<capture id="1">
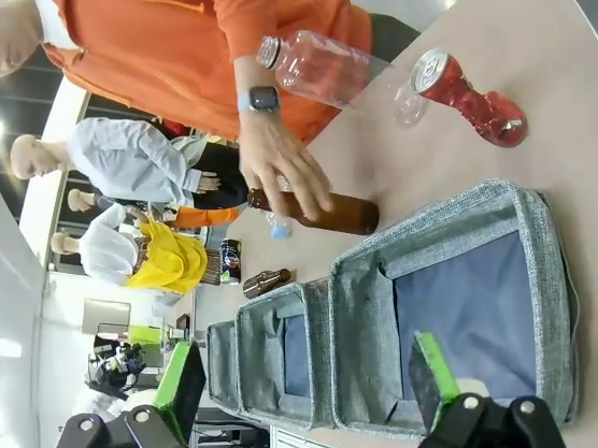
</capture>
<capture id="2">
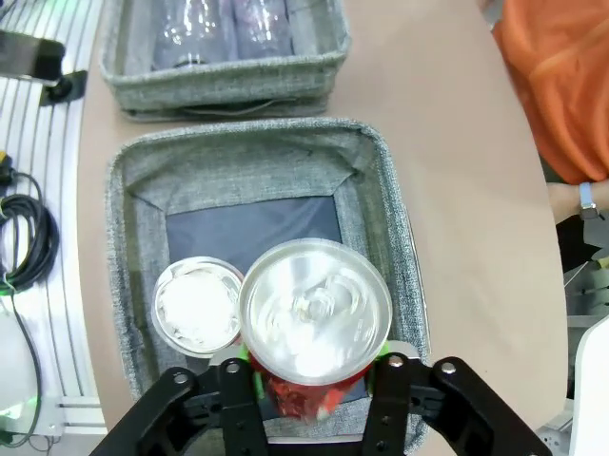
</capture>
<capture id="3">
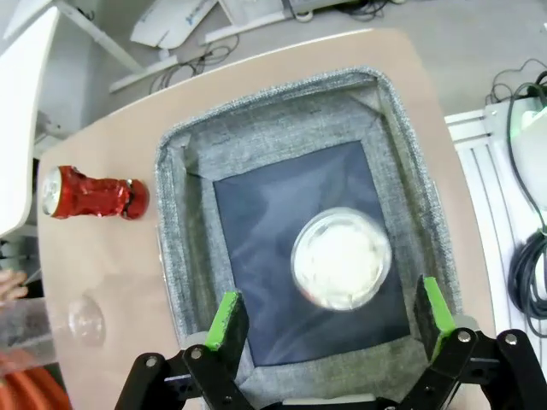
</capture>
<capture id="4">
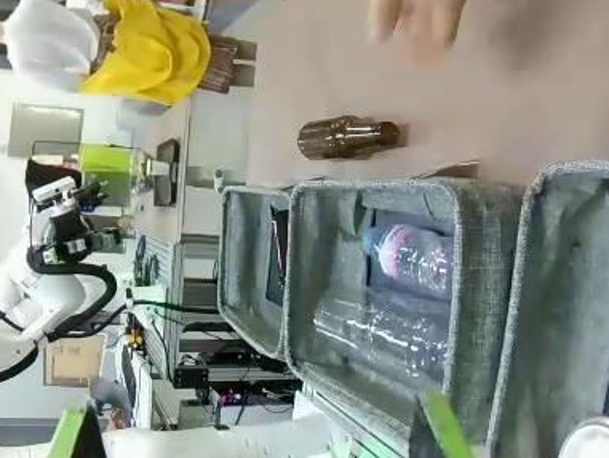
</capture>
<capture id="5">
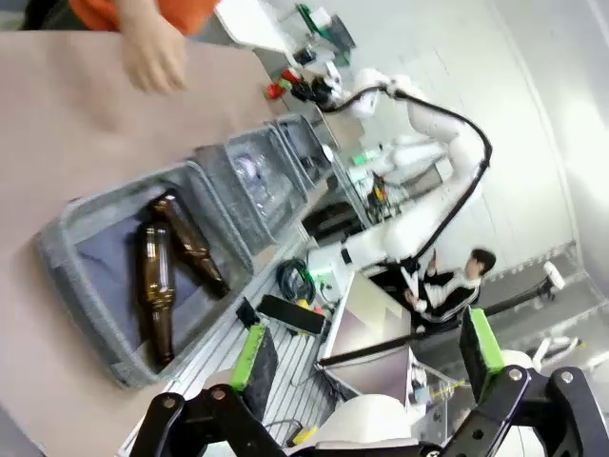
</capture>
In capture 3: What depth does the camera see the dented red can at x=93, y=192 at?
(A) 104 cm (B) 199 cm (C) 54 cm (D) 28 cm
(D) 28 cm
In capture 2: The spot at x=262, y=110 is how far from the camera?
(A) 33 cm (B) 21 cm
(A) 33 cm
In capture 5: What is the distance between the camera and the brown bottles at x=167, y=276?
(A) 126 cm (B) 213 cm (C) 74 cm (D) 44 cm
(D) 44 cm
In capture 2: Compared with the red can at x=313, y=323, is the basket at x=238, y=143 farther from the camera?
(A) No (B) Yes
(B) Yes
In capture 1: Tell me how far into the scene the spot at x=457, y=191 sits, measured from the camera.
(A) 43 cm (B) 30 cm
(A) 43 cm
